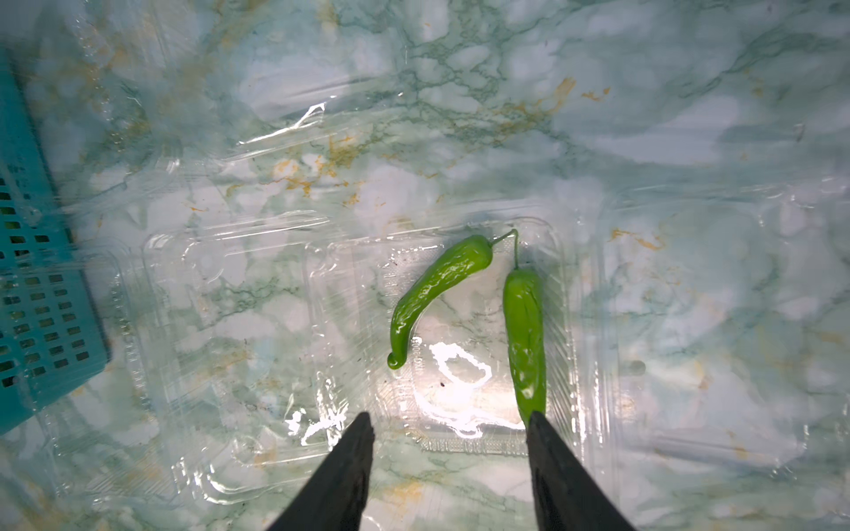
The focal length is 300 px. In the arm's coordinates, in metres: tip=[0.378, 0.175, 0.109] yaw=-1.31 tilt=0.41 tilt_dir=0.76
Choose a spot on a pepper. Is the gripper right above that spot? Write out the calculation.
Pepper: at (520, 297)
Going straight down, the gripper lands at: (470, 330)
Error right in the picture ≈ 0.028 m
Error up in the picture ≈ 0.026 m
Picture right, in the arm's axes = (cos(yaw), sin(yaw)) = (cos(-1.31), sin(-1.31)) = (0.258, -0.966)
Picture up, in the arm's axes = (-sin(yaw), cos(yaw)) = (0.966, 0.258)
Move = error right * picture right + error up * picture up = 0.028 * (0.258, -0.966) + 0.026 * (0.966, 0.258) = (0.032, -0.020) m
Target = tip + move = (0.378, 0.175) + (0.032, -0.020) = (0.410, 0.155) m
Length of the move = sqrt(0.032^2 + (-0.020)^2) = 0.038 m
Lined up (within 0.02 m)? 0.038 >= 0.02, so no
